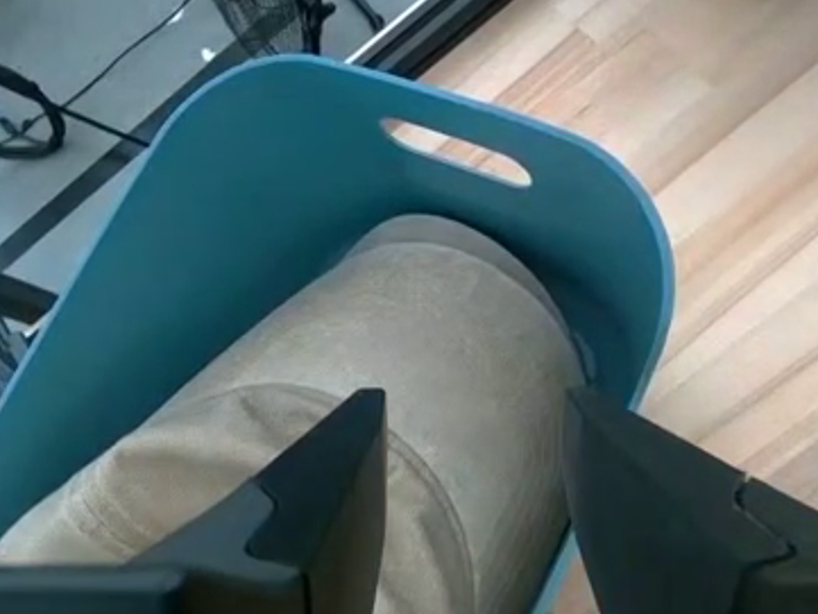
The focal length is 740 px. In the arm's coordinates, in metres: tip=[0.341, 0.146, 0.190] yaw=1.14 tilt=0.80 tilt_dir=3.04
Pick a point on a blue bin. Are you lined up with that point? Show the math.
Blue bin: at (277, 171)
Going straight down, the gripper lands at: (598, 534)
Offset right in the image ≈ -0.102 m
Offset up in the image ≈ 0.130 m
Image right, in the arm's axes = (cos(yaw), sin(yaw)) = (cos(1.14), sin(1.14)) = (0.418, 0.909)
Image up, in the arm's axes = (-sin(yaw), cos(yaw)) = (-0.909, 0.418)
Move = offset right × image right + offset up × image up = -0.102 × (0.418, 0.909) + 0.130 × (-0.909, 0.418) = (-0.161, -0.038) m
New position = tip + move = (0.341, 0.146) + (-0.161, -0.038) = (0.180, 0.108) m
Distance to move = √((-0.161)² + (-0.038)²) = 0.165 m
Lined up (within 0.02 m)? 0.165 ≥ 0.02, so no
